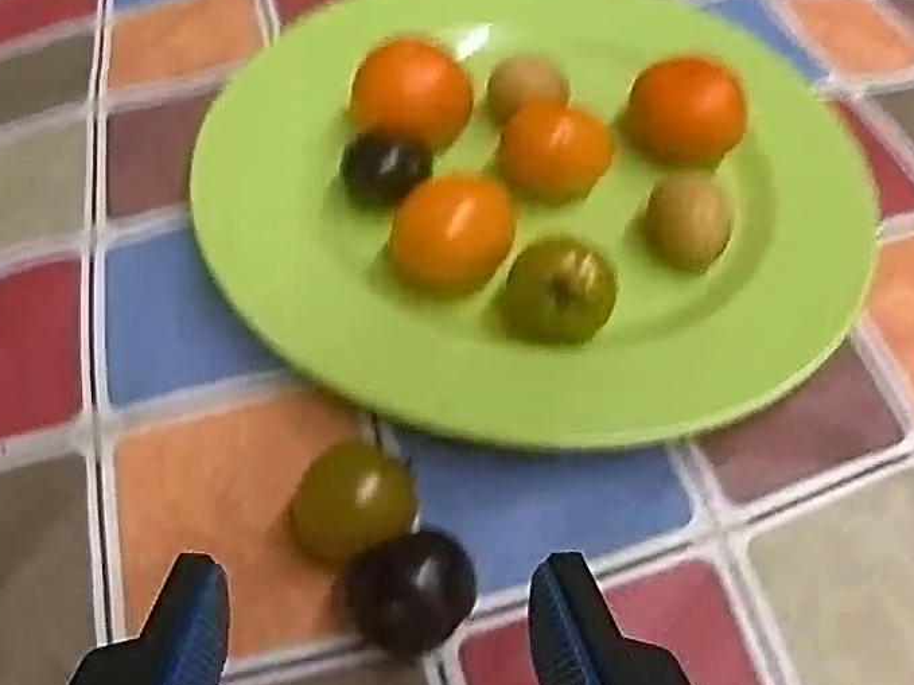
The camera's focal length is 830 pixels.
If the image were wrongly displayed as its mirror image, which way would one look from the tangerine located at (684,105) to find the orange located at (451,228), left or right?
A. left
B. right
B
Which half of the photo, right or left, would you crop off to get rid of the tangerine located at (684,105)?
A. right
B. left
A
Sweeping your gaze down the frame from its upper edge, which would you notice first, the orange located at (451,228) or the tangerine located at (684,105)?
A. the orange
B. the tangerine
B
